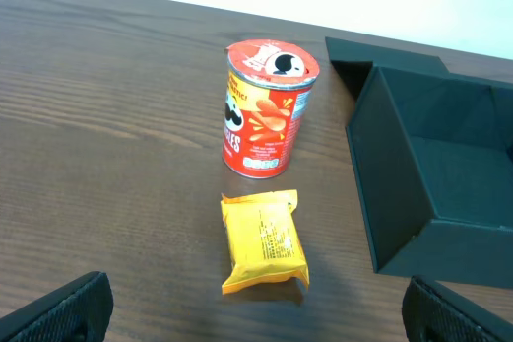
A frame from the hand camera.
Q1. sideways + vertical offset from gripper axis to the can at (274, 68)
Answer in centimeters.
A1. right: 1.4cm, then up: 4.0cm

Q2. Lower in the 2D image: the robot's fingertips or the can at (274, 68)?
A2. the robot's fingertips

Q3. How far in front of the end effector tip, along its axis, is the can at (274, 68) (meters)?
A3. 0.180m

